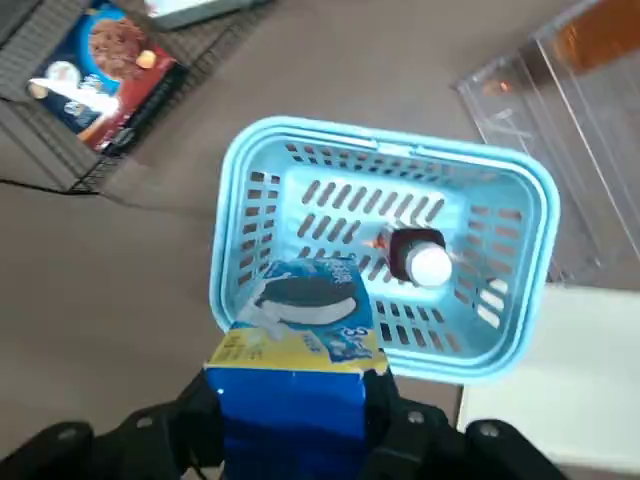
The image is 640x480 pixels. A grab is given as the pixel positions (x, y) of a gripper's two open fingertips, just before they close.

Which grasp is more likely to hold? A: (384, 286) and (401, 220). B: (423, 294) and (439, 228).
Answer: B

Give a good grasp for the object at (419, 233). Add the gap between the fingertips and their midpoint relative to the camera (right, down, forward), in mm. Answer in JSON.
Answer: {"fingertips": [[403, 286], [445, 237]], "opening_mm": 63, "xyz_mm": [98, 18, 375]}

